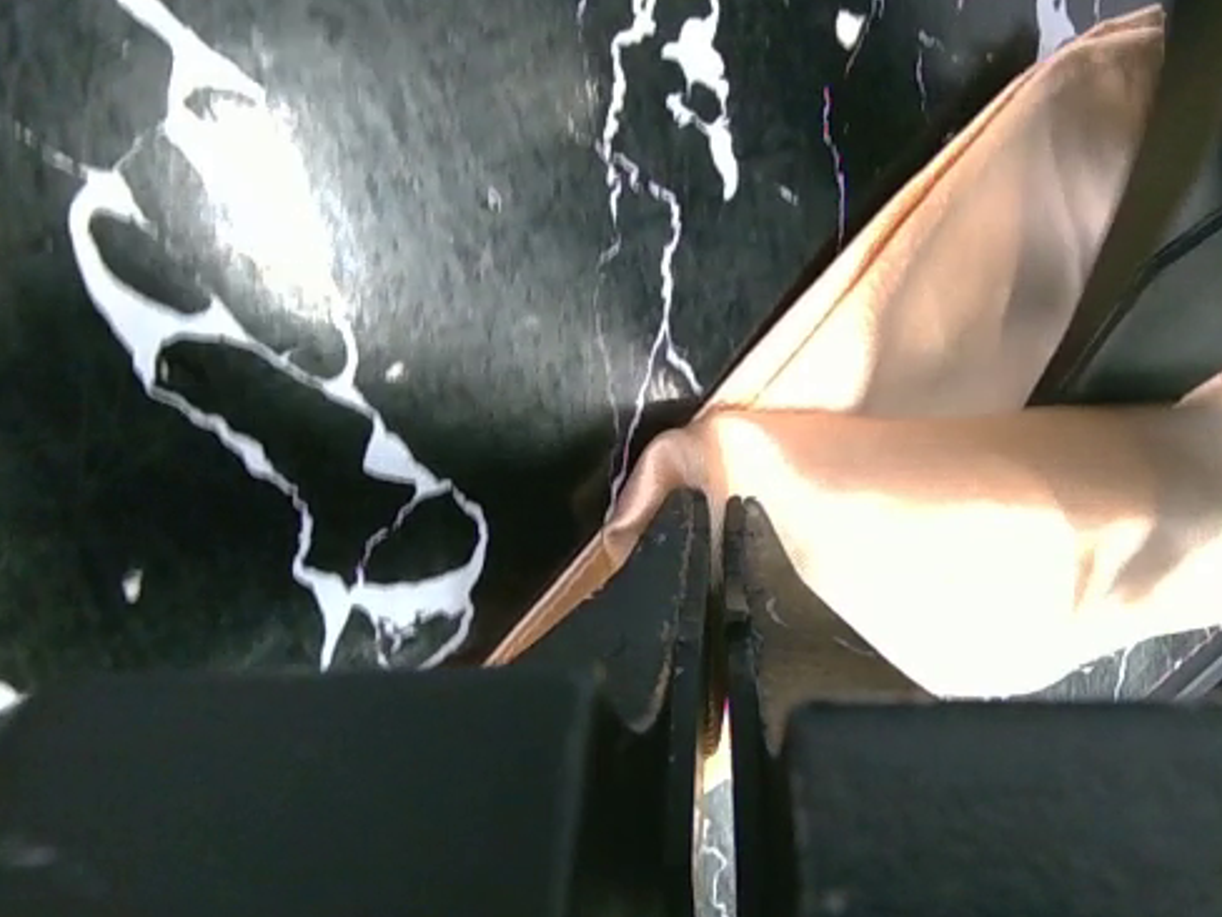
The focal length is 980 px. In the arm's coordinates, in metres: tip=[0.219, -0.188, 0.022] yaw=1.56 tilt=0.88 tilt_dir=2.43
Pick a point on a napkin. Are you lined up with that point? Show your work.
Napkin: at (1035, 534)
Where the gripper would land if it went straight down: (724, 519)
Error right in the image ≈ 0.055 m
Error up in the image ≈ -0.009 m
Image right, in the arm's axes = (cos(yaw), sin(yaw)) = (cos(1.56), sin(1.56)) = (0.011, 1.000)
Image up, in the arm's axes = (-sin(yaw), cos(yaw)) = (-1.000, 0.011)
Move = error right × image right + error up × image up = 0.055 × (0.011, 1.000) + (-0.009) × (-1.000, 0.011) = (0.010, 0.055) m
Target = tip + move = (0.219, -0.188) + (0.010, 0.055) = (0.229, -0.133) m
Length of the move = √(0.010² + 0.055²) = 0.056 m
Lined up (within 0.02 m)? 0.056 ≥ 0.02, so no
